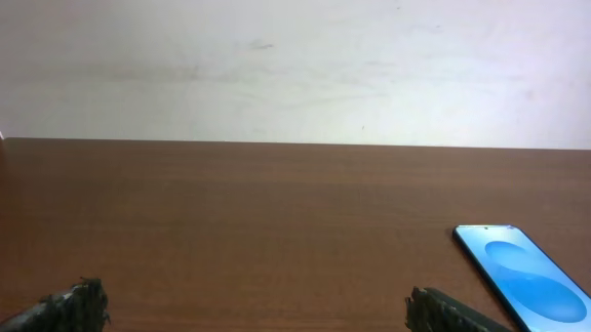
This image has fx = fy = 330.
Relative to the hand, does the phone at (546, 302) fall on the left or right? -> right
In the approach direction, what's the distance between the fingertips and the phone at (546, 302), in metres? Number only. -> 0.147
